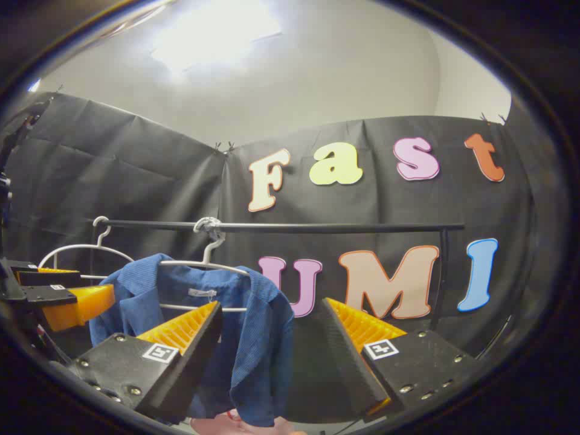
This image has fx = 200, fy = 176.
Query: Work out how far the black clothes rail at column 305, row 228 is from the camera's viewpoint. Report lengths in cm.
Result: Approx. 31.6 cm
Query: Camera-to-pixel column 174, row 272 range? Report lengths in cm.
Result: Approx. 28.9 cm
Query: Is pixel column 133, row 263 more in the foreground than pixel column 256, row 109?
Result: Yes
